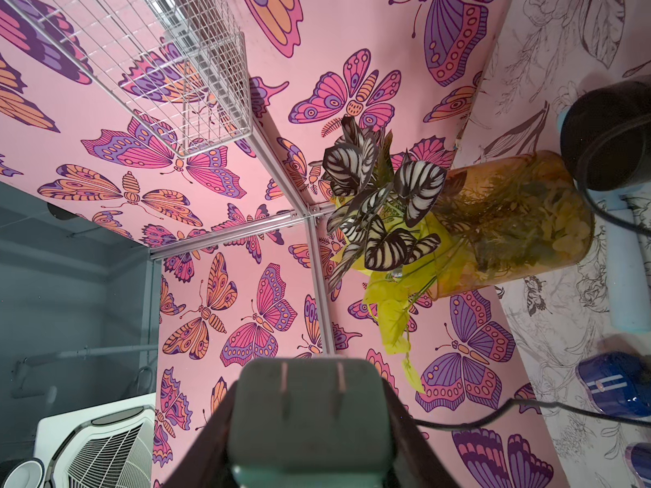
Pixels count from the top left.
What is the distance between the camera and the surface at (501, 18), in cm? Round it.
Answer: 41
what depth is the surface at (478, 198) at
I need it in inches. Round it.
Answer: 14
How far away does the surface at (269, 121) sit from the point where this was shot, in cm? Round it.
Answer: 51
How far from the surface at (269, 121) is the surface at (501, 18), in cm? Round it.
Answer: 38
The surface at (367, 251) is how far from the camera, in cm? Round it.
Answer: 26
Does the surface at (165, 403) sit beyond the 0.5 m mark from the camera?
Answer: Yep.
